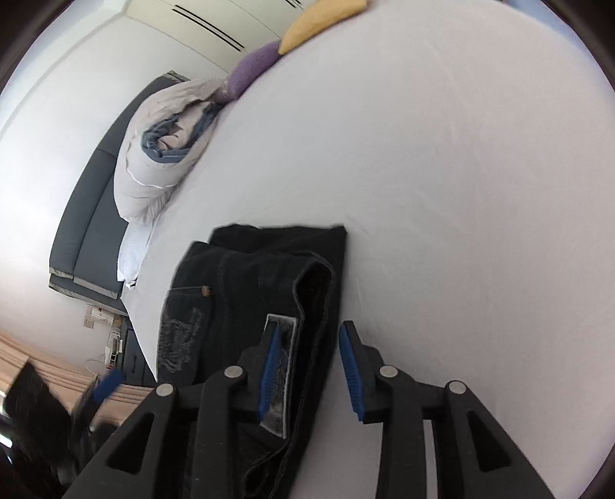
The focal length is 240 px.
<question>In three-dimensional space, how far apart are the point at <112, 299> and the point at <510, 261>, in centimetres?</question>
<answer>162.5 centimetres</answer>
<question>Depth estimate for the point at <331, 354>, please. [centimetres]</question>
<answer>13.5 centimetres</answer>
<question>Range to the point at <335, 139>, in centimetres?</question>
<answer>21.6 centimetres</answer>
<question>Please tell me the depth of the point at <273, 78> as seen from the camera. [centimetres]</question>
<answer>56.0 centimetres</answer>
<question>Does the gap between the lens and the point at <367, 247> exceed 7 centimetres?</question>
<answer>Yep</answer>
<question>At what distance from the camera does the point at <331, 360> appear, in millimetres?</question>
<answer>135 millimetres</answer>
